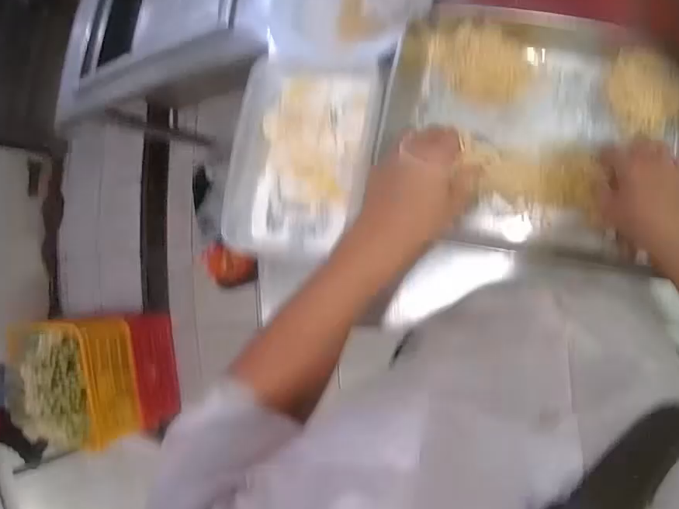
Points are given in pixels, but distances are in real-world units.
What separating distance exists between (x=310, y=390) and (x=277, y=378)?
0.100ft

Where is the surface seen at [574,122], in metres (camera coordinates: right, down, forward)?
(0.257, -0.158, 0.485)

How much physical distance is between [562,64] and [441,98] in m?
0.154

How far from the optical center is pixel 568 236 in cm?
48.1

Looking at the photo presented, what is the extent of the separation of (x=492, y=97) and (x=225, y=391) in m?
0.419

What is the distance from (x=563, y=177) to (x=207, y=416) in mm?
427

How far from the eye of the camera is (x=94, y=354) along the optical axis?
1.425 metres

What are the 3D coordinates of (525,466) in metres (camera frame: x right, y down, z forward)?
(0.077, 0.092, 0.181)

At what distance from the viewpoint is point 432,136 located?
40.7cm

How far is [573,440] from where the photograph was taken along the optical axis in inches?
7.47

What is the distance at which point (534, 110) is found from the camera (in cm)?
49.8

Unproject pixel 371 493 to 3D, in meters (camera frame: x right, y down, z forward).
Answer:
(0.009, 0.098, 0.181)

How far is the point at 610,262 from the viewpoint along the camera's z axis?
47.5 centimetres

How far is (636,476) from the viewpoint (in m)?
0.160

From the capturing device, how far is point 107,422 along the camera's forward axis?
1409mm

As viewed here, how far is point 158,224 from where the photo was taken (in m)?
1.831
